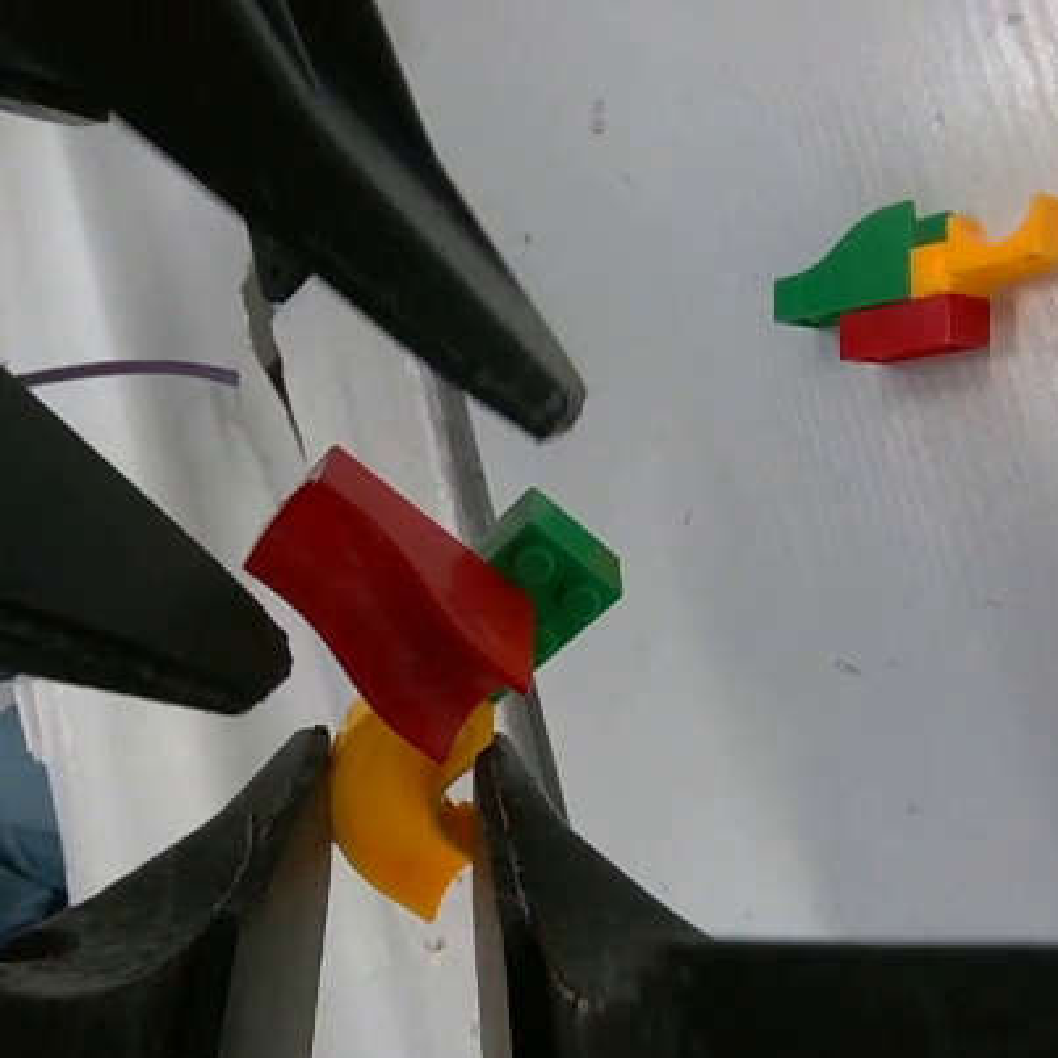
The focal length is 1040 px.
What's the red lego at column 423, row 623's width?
2.0 centimetres
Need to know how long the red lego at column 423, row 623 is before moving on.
3.2 centimetres
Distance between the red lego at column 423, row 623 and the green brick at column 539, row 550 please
1.9 centimetres
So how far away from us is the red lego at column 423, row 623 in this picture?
11.7 centimetres
